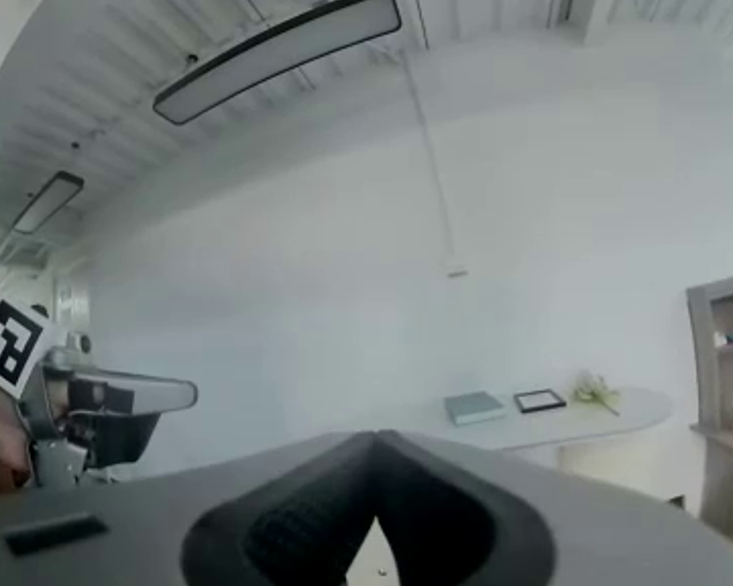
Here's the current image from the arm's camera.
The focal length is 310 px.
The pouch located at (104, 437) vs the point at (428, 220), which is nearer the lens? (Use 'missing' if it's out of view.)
missing
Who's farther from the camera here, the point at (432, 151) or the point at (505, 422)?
the point at (432, 151)
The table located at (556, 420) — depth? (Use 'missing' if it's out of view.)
approx. 0.81 m
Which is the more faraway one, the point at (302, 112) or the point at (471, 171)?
the point at (302, 112)
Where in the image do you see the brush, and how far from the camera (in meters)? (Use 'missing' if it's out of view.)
missing
